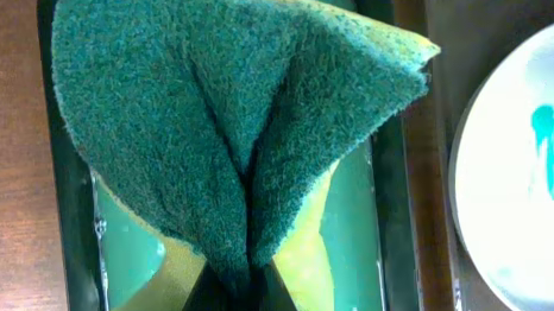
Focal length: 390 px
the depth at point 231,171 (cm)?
7.8
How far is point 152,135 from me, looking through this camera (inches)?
3.0
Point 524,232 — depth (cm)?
26.1
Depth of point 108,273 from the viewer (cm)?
23.4
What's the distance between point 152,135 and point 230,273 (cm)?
3.2
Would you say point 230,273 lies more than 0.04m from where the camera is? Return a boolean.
true
